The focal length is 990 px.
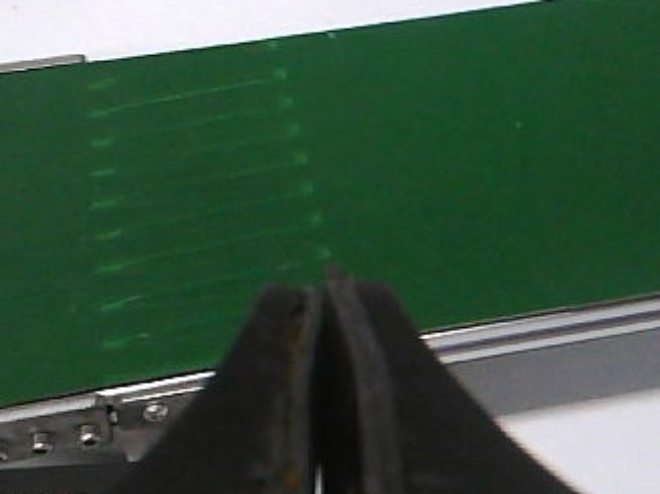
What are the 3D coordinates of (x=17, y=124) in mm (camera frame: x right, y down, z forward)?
(-122, -48, 381)

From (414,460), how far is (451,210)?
0.932 ft

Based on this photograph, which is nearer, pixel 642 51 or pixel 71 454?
pixel 71 454

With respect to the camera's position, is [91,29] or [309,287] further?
[91,29]

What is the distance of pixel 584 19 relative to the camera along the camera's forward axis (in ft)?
1.363

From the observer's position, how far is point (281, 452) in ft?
0.265

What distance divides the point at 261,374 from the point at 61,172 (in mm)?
292

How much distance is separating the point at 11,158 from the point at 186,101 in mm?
70

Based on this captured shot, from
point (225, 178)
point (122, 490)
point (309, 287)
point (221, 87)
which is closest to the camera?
point (122, 490)

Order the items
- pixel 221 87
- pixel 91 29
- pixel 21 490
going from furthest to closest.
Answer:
1. pixel 91 29
2. pixel 221 87
3. pixel 21 490

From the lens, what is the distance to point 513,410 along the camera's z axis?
0.390 m

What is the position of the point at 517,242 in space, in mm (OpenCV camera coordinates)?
(66, -2, 352)

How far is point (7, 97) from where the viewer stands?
388mm

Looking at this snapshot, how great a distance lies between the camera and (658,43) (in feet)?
1.334

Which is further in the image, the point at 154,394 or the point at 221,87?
the point at 221,87

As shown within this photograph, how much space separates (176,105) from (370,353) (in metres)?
0.303

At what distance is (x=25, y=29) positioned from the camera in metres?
0.509

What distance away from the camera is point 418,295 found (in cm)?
34.1

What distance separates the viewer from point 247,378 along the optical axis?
0.094 metres

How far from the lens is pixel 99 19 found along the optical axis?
1.687 ft

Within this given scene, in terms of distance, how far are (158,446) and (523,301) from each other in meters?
0.269

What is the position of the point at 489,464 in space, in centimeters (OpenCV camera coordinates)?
(1.2, 1.7, 8.0)

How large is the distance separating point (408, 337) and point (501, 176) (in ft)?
0.895
